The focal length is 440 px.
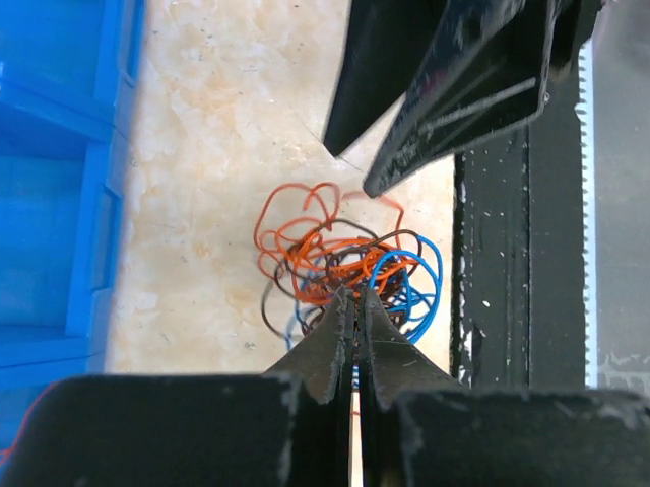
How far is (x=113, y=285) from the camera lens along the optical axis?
0.324 meters

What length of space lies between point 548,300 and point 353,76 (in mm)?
297

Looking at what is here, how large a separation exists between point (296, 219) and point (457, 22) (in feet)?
0.803

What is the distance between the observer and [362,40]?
0.158 meters

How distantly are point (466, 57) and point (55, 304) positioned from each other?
335 millimetres

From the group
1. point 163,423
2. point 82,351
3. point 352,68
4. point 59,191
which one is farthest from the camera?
point 59,191

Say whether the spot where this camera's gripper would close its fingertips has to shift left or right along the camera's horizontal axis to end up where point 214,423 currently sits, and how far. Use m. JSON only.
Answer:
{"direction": "left", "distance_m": 0.019}

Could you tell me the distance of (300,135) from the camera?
37.0 cm

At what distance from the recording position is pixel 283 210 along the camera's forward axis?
0.363 m

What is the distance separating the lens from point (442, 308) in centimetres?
36.6

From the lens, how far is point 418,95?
0.153 m

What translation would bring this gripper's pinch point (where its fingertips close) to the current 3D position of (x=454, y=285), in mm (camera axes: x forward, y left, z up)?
(223, -101, -17)

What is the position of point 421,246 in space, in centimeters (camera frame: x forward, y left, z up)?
(36.3, -8.2, -0.2)

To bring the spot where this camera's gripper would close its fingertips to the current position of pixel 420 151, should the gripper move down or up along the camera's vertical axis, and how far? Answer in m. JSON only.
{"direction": "up", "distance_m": 0.057}

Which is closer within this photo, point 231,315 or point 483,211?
point 231,315

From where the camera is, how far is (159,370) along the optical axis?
1.125ft

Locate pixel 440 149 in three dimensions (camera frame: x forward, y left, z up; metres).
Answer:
(0.180, -0.048, 0.039)

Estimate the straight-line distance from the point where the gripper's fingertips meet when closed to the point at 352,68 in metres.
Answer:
0.087

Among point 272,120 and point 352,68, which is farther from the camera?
point 272,120

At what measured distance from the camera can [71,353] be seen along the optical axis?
27.9 centimetres

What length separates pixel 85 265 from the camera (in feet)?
0.960

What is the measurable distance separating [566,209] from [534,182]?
0.038m

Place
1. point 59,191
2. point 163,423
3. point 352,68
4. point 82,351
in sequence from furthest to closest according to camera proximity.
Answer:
1. point 59,191
2. point 82,351
3. point 352,68
4. point 163,423

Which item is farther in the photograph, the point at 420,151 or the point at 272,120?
the point at 272,120

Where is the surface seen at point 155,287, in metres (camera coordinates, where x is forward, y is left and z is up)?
(0.348, 0.130, -0.034)

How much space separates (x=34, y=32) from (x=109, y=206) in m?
0.168

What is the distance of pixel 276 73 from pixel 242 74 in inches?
1.12
